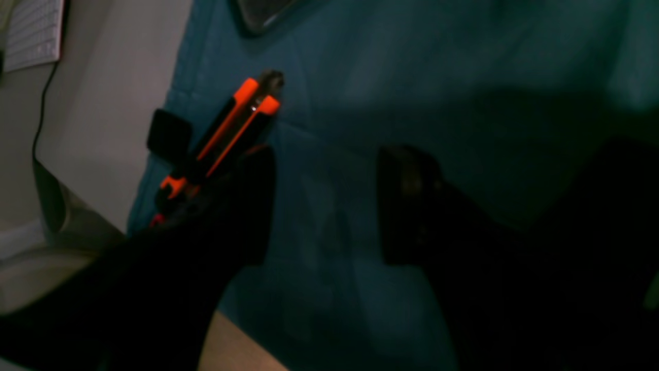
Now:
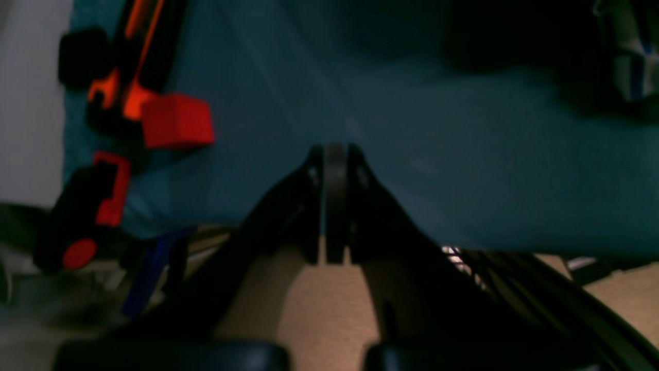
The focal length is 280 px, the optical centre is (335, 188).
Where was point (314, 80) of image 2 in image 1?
[333, 260]
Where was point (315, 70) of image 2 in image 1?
[337, 253]
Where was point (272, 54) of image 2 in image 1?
[308, 219]
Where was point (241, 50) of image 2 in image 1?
[285, 201]
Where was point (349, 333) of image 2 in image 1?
hidden
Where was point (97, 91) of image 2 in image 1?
[167, 184]
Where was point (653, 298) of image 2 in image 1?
out of view
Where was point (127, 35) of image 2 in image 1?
[199, 157]
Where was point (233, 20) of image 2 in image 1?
[288, 173]
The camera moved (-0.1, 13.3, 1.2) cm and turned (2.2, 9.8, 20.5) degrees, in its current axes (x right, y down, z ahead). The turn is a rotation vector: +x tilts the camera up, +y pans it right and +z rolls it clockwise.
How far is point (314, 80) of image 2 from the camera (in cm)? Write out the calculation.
Same point in image 1: (333, 260)
Lens distortion: small
Without the rotation = (333, 260) rotated by (-2.2, -9.8, -20.5) degrees = (313, 277)
Parallax in y = 277 - 80 = 197 px
Pixels from centre = 277 - 188 = 89 px
Depth = (focal length * move down - pixels from centre * move ahead) / parallax = (280 * 13.3 - 89 * 1.2) / 197 = (3724 - 106.8) / 197 = 3617.2 / 197 = 18.4 cm
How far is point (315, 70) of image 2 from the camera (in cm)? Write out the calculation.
Same point in image 1: (337, 253)
Lens distortion: small
Without the rotation = (337, 253) rotated by (-2.2, -9.8, -20.5) degrees = (315, 268)
Parallax in y = 268 - 70 = 198 px
Pixels from centre = 268 - 188 = 80 px
Depth = (focal length * move down - pixels from centre * move ahead) / parallax = (280 * 13.3 - 80 * 1.2) / 198 = (3724 - 96) / 198 = 3628 / 198 = 18.3 cm
